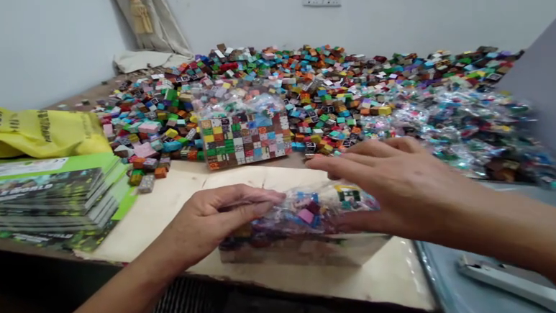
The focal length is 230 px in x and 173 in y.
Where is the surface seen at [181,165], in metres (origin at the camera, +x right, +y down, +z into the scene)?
(-0.224, 0.030, 0.523)

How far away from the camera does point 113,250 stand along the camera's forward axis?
14.26 inches

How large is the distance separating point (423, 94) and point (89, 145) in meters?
0.77

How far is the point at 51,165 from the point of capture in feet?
1.31

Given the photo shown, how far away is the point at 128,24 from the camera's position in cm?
92.6

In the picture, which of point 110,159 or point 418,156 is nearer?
point 418,156

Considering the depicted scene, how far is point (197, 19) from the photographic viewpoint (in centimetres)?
97.3

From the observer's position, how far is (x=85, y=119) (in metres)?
0.51

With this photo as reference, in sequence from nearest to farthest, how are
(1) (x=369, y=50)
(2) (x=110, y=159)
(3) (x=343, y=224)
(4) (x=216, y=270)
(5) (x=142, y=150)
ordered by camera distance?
(3) (x=343, y=224)
(4) (x=216, y=270)
(2) (x=110, y=159)
(5) (x=142, y=150)
(1) (x=369, y=50)

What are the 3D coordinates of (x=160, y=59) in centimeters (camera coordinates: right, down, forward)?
(-62.4, -67.4, 105.7)

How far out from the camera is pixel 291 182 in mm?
516

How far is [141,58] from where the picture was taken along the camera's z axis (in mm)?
998

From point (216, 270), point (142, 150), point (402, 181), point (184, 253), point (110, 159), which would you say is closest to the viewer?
point (402, 181)

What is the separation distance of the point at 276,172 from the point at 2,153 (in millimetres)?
549

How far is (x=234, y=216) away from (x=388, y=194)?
0.13m

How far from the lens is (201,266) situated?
0.36 meters

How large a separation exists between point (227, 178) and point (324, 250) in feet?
0.84

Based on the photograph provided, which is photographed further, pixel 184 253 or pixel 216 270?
pixel 216 270

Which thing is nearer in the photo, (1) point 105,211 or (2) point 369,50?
(1) point 105,211

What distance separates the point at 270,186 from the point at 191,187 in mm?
162

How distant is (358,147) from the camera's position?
23.8cm

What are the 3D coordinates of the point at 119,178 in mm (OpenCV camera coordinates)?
(-309, 57, 431)

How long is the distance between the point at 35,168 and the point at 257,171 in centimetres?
42.4
